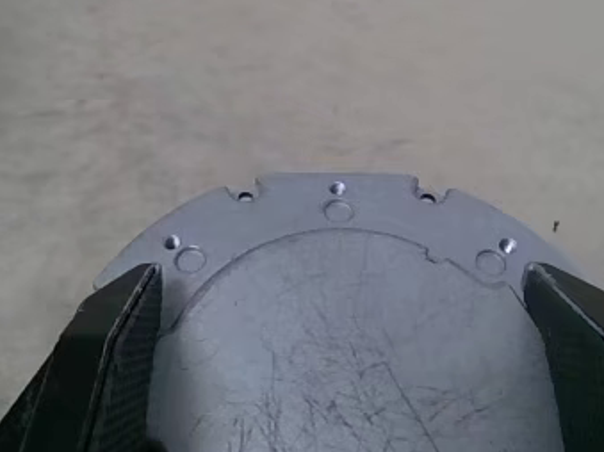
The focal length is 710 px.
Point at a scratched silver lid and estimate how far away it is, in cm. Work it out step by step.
Location: (355, 426)
Endpoints: (149, 410), (549, 385)
Apparent size = sqrt((549 - 149)**2 + (410 - 385)**2) = 401 px
Physical size ~ 5.3 cm
Depth = focal length * physical size / apparent size = 710 * 5.3 / 401 = 9.4 cm
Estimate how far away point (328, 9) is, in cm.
17.6
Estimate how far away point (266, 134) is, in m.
0.152
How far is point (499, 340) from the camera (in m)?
0.098
